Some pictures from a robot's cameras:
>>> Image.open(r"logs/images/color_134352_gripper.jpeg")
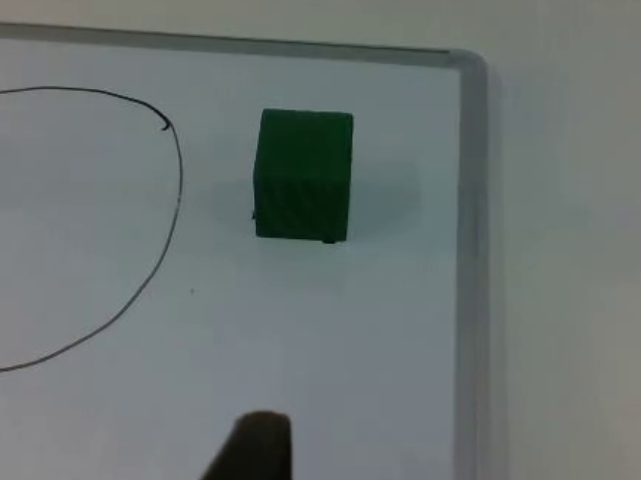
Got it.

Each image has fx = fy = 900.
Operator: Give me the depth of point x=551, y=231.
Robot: 0.492 meters
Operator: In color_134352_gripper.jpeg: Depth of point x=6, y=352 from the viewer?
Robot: 0.441 meters
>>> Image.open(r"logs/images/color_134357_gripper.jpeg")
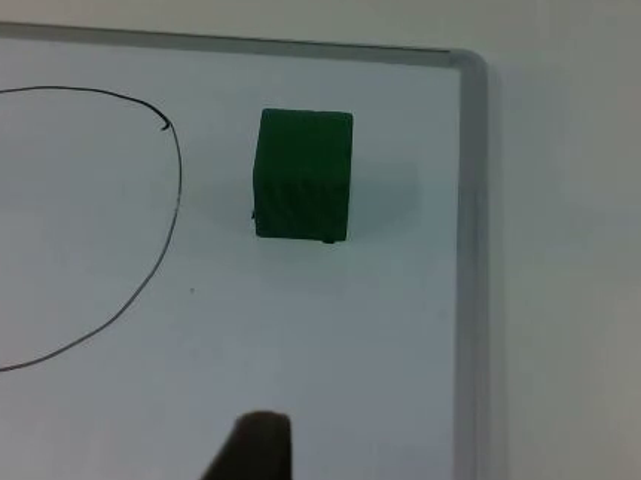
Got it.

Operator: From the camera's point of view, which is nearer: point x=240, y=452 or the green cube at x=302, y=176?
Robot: point x=240, y=452
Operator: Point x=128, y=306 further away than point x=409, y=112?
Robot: nope
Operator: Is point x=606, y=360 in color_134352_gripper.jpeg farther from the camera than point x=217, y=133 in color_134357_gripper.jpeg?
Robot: nope
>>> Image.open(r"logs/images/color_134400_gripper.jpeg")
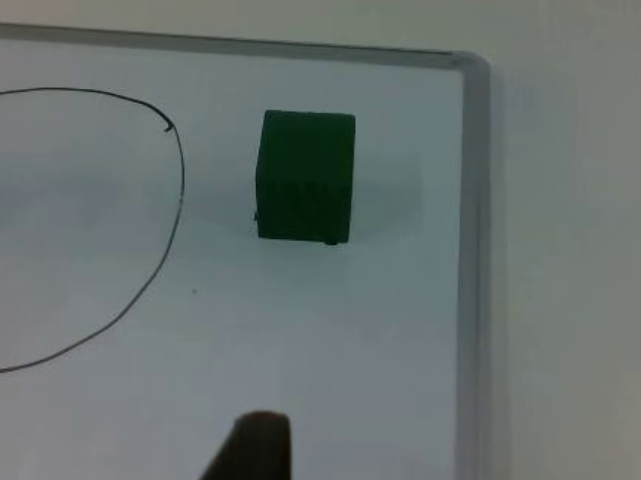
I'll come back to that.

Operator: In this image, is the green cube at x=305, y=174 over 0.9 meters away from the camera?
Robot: nope
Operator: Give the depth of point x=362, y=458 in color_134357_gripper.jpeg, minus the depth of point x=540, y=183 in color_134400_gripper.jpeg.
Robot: -0.116 meters
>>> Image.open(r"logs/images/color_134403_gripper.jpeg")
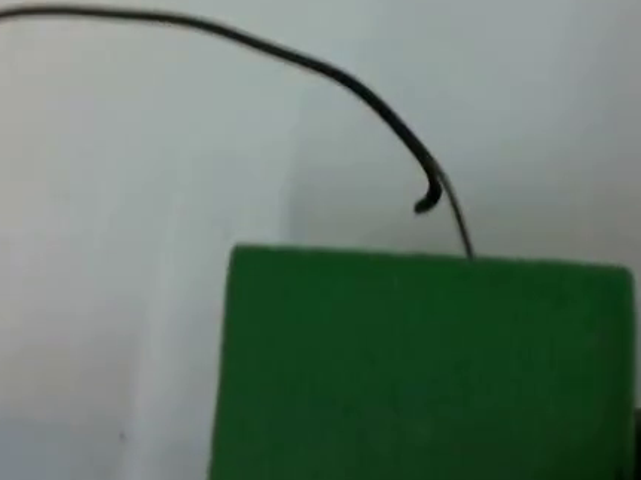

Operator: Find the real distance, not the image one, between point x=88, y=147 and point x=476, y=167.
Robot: 0.076 meters
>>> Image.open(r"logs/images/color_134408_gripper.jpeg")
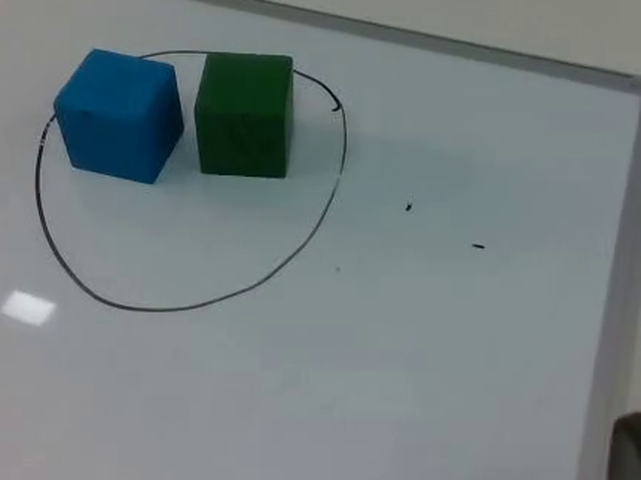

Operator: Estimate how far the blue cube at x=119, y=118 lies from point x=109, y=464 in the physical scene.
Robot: 0.179 meters
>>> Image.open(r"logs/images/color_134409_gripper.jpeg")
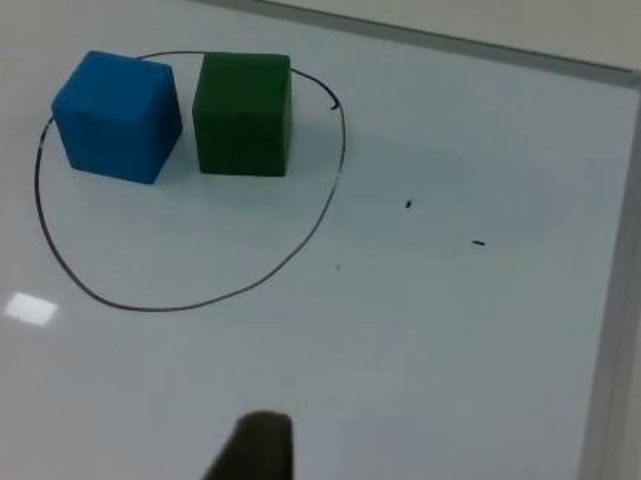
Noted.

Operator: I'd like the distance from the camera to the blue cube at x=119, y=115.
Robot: 0.476 meters
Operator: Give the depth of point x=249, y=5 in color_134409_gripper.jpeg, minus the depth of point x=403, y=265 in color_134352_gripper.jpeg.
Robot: 0.151 meters
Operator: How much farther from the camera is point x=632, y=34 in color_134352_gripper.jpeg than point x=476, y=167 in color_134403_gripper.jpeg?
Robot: 0.440 meters
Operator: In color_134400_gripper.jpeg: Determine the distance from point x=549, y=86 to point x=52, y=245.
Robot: 0.317 meters
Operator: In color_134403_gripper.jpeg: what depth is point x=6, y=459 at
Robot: 0.171 meters
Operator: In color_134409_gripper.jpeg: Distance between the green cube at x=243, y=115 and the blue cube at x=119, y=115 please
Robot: 0.064 meters
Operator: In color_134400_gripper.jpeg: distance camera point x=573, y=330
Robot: 0.450 meters
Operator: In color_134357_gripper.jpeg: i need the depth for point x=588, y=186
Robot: 0.515 meters
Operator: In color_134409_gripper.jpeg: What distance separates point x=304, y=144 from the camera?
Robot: 0.534 meters
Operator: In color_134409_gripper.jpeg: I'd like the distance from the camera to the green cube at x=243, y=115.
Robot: 0.474 meters
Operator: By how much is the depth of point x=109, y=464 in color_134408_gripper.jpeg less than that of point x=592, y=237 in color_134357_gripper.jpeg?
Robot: 0.090 meters
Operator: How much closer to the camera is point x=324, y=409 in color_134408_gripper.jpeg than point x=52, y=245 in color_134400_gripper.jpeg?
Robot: 0.069 meters
